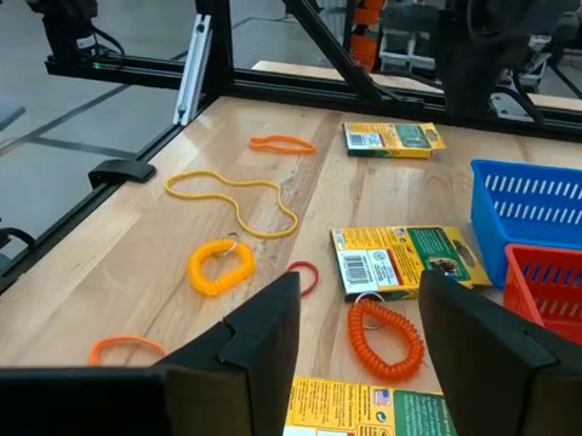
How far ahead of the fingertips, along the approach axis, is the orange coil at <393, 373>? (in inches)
4 inches ahead.
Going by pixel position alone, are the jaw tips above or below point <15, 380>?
In the photo, the jaw tips are above point <15, 380>.
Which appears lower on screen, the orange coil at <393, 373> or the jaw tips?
In the photo, the orange coil at <393, 373> appears lower than the jaw tips.
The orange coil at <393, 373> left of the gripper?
No
